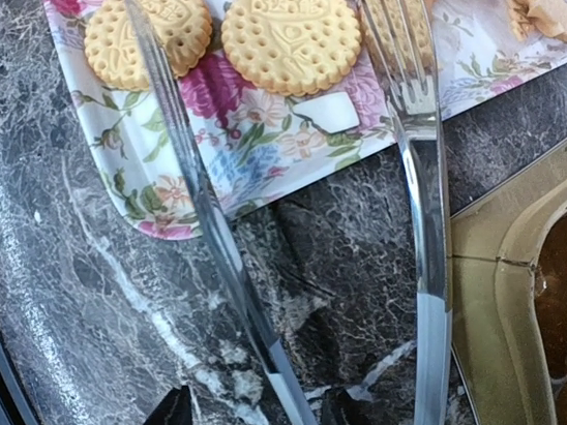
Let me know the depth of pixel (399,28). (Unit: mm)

It's 101 millimeters away.

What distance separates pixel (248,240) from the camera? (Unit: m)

That's 0.119 meters.

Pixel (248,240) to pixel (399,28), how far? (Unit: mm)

88 millimeters

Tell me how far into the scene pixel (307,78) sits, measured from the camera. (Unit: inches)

About 4.3 inches from the camera.

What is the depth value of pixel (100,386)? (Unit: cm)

11.3 centimeters.

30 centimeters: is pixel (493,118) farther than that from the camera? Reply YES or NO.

NO

